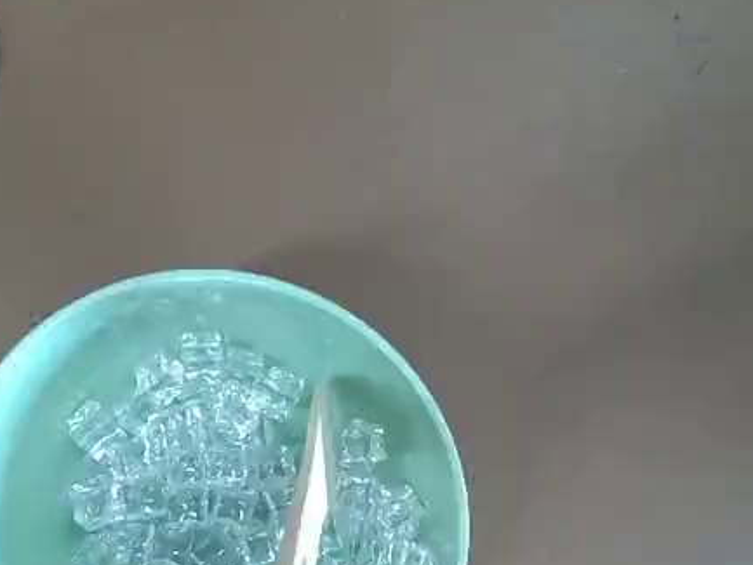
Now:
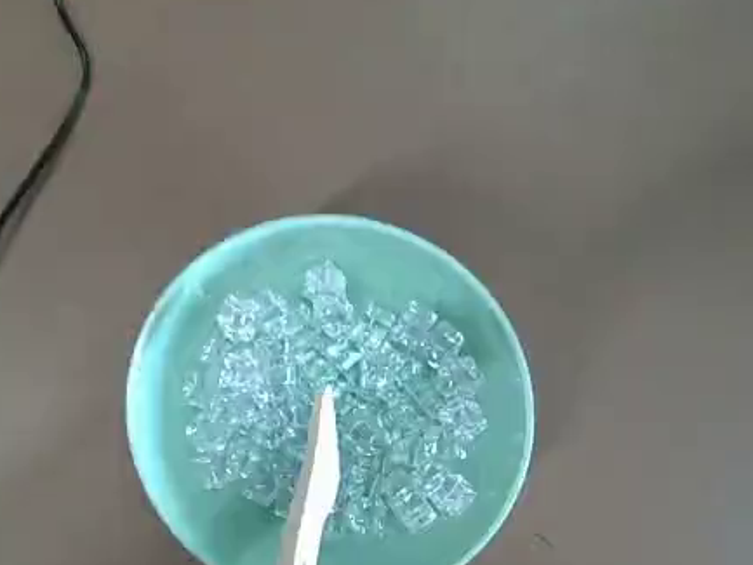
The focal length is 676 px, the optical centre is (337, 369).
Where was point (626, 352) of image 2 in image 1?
[576, 478]
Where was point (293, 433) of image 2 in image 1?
[171, 529]
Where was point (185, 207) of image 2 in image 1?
[86, 237]
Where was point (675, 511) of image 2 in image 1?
out of view
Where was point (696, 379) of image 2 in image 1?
[649, 519]
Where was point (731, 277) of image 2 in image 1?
[697, 409]
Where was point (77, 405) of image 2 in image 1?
out of view
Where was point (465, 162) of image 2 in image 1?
[421, 237]
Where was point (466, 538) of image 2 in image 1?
out of view
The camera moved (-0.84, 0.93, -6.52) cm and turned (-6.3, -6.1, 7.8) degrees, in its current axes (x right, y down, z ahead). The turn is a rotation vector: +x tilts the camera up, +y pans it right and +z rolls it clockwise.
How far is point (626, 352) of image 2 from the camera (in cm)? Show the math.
In image 1: (576, 478)
Lens distortion: small
With the camera's turn undone = (576, 478) rotated by (6.3, 6.1, -7.8) degrees = (666, 367)
Shift in x = 666 − 626 = 40 px
Pixels from centre = 666 − 337 = 329 px
Depth = (focal length × move right − pixels from centre × move ahead) / shift = (676 × (-0.84) − 329 × (-6.52)) / 40 = (-567.84 − (-2145.08)) / 40 = 1577.24 / 40 = 39.4 cm
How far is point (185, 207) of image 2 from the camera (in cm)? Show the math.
In image 1: (86, 237)
Lens distortion: small
With the camera's turn undone = (86, 237) rotated by (6.3, 6.1, -7.8) degrees = (140, 195)
Shift in x = 140 − 185 = -45 px
Pixels from centre = 140 − 337 = -197 px
Depth = (focal length × move right − pixels from centre × move ahead) / shift = (676 × (-0.84) − (-197) × (-6.52)) / (-45) = (-567.84 − 1284.44) / (-45) = -1852.28 / (-45) = 41.2 cm
